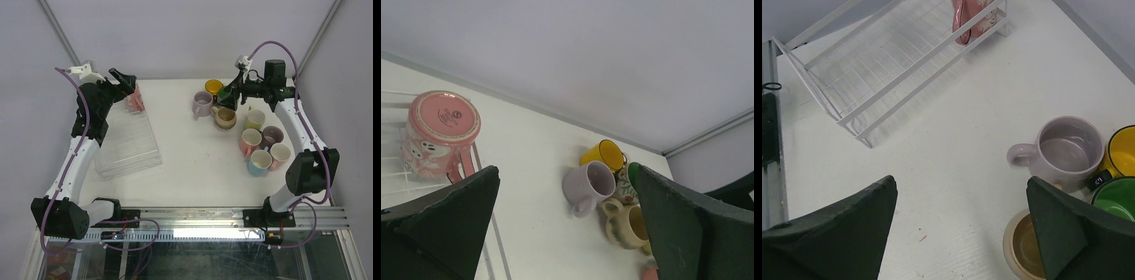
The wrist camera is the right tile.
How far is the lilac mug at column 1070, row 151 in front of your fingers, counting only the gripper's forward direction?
18.9cm.
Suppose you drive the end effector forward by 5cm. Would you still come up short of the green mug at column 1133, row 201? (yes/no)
Yes.
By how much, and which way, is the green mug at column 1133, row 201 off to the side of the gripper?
Right by 23.3cm.
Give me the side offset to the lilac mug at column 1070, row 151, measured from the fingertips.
Right by 18.5cm.
